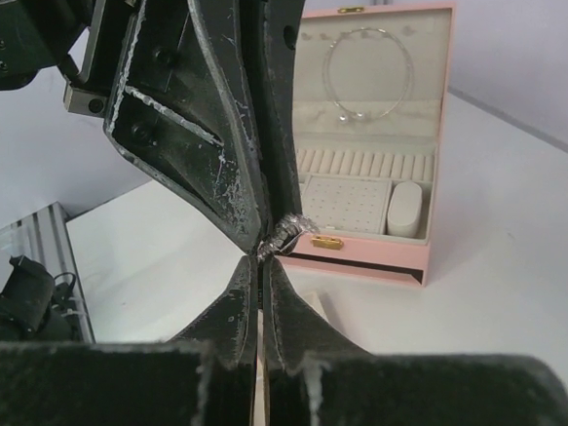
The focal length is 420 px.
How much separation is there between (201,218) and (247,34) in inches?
20.90

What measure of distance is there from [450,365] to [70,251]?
28.55 inches

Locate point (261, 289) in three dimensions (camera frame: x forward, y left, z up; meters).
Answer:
(0.112, 0.006, -0.020)

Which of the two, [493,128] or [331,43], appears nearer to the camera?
[331,43]

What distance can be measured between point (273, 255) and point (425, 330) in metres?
0.39

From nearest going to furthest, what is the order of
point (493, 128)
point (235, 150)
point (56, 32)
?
point (235, 150)
point (56, 32)
point (493, 128)

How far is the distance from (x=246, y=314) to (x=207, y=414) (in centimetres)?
6.1

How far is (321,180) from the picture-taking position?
0.56 metres

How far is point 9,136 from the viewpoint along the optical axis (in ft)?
2.13

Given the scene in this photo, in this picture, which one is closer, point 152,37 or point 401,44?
point 152,37

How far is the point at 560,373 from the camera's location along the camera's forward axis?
1.388 feet

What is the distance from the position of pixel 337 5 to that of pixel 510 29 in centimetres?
31.2

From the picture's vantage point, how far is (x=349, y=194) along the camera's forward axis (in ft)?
1.76

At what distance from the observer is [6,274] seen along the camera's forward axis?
17.00 inches

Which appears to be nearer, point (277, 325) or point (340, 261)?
point (277, 325)

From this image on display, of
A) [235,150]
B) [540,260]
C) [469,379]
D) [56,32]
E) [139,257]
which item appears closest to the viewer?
[469,379]

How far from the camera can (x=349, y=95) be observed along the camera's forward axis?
581 mm

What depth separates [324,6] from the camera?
0.80 m

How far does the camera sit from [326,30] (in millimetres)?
536

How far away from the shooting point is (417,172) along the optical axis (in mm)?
550

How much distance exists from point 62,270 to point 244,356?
661 mm

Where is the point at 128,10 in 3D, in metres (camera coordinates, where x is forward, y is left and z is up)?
(0.157, 0.059, 0.077)

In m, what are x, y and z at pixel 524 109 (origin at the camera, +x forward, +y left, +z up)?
(0.691, -0.387, 0.166)
